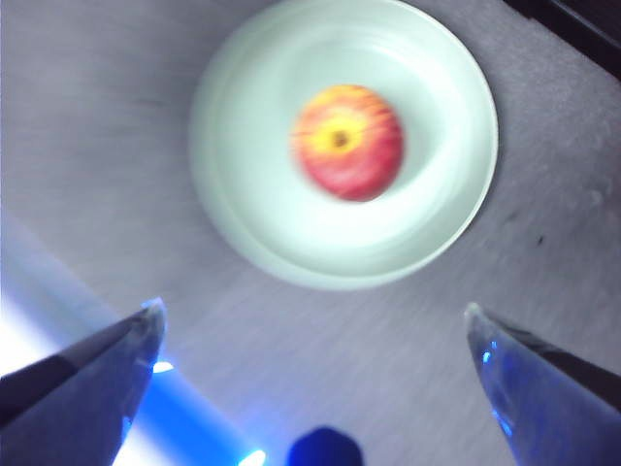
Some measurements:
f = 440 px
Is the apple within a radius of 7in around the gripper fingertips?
Yes.
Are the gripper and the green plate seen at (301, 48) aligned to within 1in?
No.
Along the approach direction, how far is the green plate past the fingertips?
8.9in.
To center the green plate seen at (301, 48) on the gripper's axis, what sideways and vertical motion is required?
0.5in to the left; 3.2in up.
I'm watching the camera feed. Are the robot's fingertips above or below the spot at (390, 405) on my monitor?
Above.
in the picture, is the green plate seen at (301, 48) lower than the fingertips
No.
